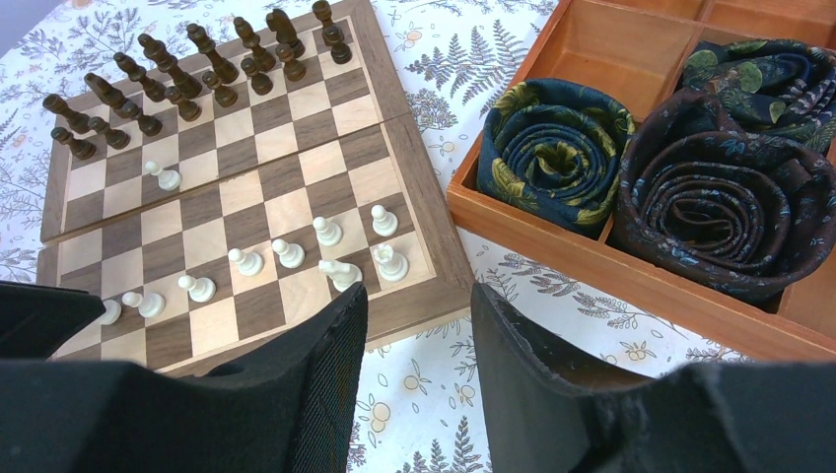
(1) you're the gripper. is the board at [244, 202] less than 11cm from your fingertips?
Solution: No.
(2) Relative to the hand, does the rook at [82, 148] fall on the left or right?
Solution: Left.
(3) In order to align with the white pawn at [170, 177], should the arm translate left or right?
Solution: Left.
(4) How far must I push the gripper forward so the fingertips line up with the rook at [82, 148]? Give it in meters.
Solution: About 0.19m.
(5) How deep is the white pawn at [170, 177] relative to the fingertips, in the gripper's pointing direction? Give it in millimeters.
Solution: About 149mm.
